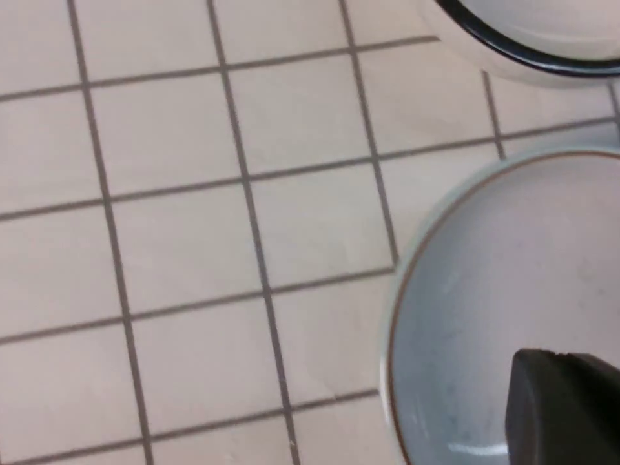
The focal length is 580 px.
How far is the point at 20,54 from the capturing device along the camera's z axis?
20.4 cm

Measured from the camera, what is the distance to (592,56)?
0.628ft

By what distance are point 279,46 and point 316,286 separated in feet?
0.283

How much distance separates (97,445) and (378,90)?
154mm

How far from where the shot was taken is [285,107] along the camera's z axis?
0.208 metres

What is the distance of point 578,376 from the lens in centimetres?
9.9

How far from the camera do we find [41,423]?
0.195 metres

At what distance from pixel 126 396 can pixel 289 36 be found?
136 millimetres

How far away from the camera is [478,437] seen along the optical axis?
203 millimetres

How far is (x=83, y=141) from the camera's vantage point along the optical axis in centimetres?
20.3

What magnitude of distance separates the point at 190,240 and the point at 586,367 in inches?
5.36

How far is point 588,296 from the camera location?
0.685ft

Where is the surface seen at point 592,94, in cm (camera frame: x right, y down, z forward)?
(10.6, -5.2, 21.5)

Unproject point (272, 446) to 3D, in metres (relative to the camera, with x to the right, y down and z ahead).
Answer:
(-0.013, 0.073, 0.198)

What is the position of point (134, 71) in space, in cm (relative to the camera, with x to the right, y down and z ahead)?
(-6.0, -5.5, 20.6)

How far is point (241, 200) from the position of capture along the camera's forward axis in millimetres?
204

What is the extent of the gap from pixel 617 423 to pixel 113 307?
0.522 ft

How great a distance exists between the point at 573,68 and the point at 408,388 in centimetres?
11.6
